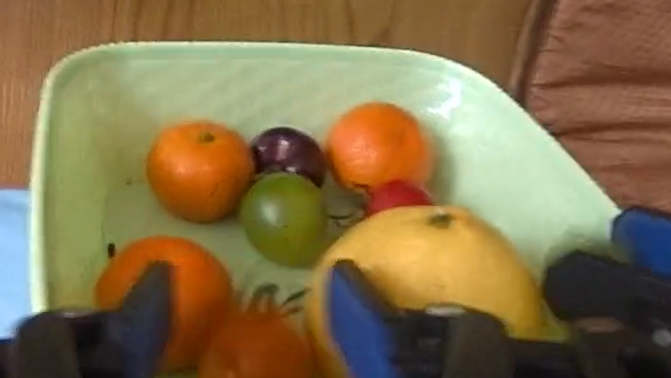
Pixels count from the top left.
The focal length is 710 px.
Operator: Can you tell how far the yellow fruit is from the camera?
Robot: about 0.162 m
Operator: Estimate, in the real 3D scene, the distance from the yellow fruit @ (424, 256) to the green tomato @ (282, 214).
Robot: about 0.073 m
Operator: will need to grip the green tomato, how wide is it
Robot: about 0.029 m
